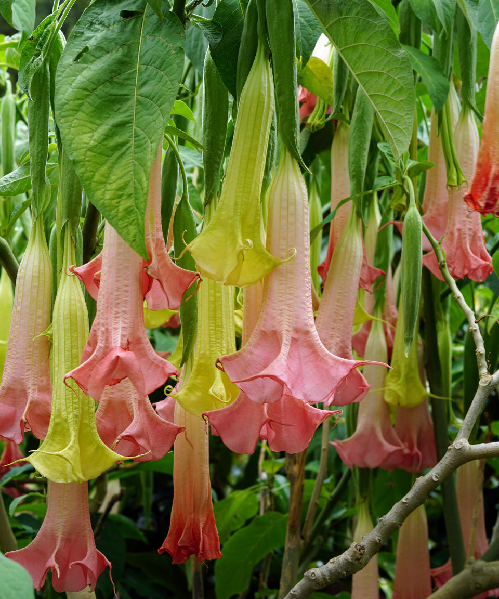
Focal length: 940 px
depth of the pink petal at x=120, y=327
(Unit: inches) Around 28.8 inches.
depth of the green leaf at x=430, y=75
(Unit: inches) Around 38.7 inches.
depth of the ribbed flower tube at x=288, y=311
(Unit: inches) Around 29.1 inches.
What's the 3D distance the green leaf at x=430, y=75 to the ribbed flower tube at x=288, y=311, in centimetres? 37.8 centimetres
